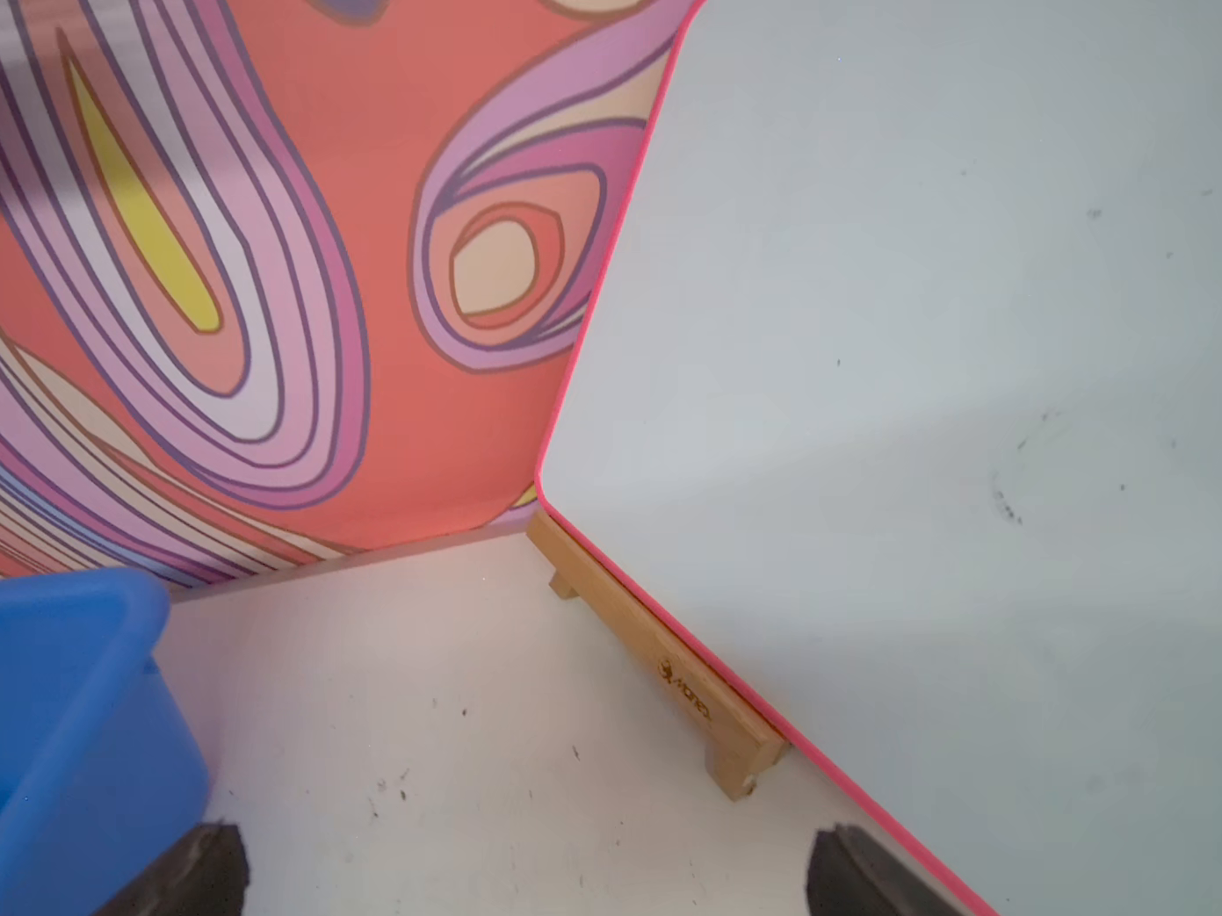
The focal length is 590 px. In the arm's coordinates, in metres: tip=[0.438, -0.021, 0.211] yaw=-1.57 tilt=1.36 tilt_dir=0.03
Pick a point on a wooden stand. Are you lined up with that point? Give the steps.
Wooden stand: at (744, 743)
Where the gripper would land if it went straight down: below the image
Error right in the image: about 0.072 m
Error up in the image: about 0.104 m
Image right, in the arm's axes = (cos(yaw), sin(yaw)) = (cos(-1.57), sin(-1.57)) = (0.001, -1.000)
Image up, in the arm's axes = (-sin(yaw), cos(yaw)) = (1.000, 0.001)
Move = error right * image right + error up * image up = 0.072 * (0.001, -1.000) + 0.104 * (1.000, 0.001) = (0.104, -0.072) m
Goal = tip + move = (0.438, -0.021) + (0.104, -0.072) = (0.542, -0.093) m
Distance to move = sqrt(0.104^2 + (-0.072)^2) = 0.126 m
Lined up (within 0.02 m)? 0.126 >= 0.02, so no
